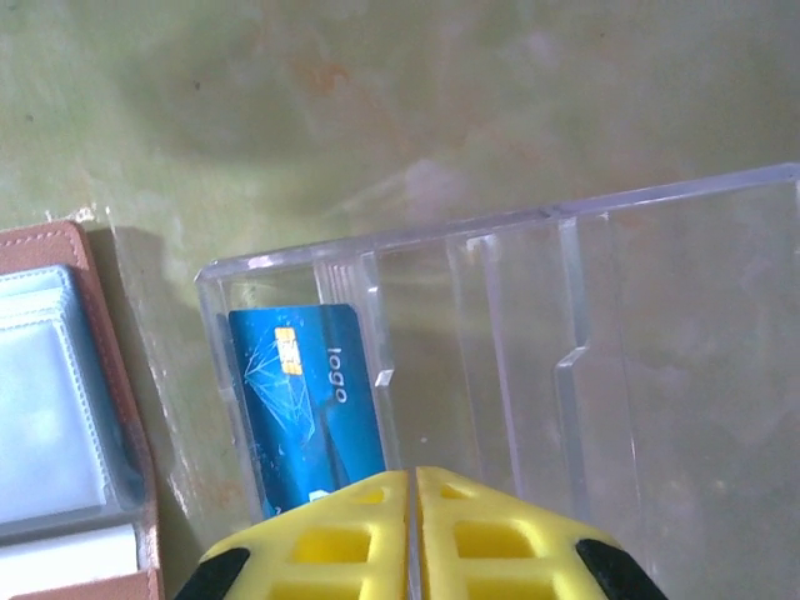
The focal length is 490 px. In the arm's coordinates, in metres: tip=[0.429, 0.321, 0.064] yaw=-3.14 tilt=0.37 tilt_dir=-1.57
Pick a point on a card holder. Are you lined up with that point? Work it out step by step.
Card holder: at (68, 475)
Spot straight below the gripper: (411, 417)
Offset right in the image ≈ -0.092 m
Offset up in the image ≈ -0.011 m
Image right, in the arm's axes = (cos(yaw), sin(yaw)) = (cos(-3.14), sin(-3.14)) = (-1.000, -0.002)
Image up, in the arm's axes = (-sin(yaw), cos(yaw)) = (0.002, -1.000)
Move = offset right × image right + offset up × image up = -0.092 × (-1.000, -0.002) + (-0.011) × (0.002, -1.000) = (0.092, 0.011) m
New position = tip + move = (0.429, 0.321) + (0.092, 0.011) = (0.521, 0.332) m
Length of the move = √(0.092² + 0.011²) = 0.093 m
Lined up (within 0.02 m)? 0.093 ≥ 0.02, so no
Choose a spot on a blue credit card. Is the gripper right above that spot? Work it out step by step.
Blue credit card: at (309, 411)
Spot straight below the gripper: (411, 417)
Offset right in the image ≈ -0.022 m
Offset up in the image ≈ 0.012 m
Image right, in the arm's axes = (cos(yaw), sin(yaw)) = (cos(-3.14), sin(-3.14)) = (-1.000, -0.002)
Image up, in the arm's axes = (-sin(yaw), cos(yaw)) = (0.002, -1.000)
Move = offset right × image right + offset up × image up = -0.022 × (-1.000, -0.002) + 0.012 × (0.002, -1.000) = (0.022, -0.012) m
New position = tip + move = (0.429, 0.321) + (0.022, -0.012) = (0.451, 0.309) m
Length of the move = √(0.022² + (-0.012)²) = 0.025 m
Lined up (within 0.02 m)? 0.025 ≥ 0.02, so no
